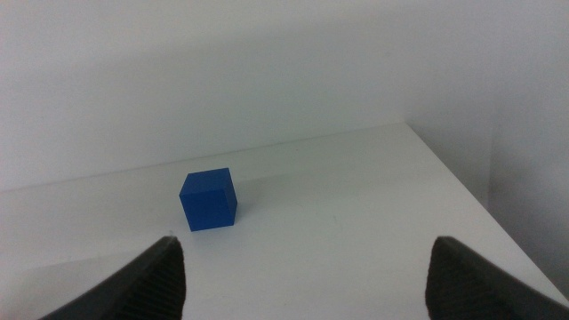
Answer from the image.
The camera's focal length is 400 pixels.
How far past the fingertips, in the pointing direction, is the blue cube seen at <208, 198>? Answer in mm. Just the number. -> 302
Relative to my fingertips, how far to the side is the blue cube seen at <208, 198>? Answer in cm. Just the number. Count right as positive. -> -9
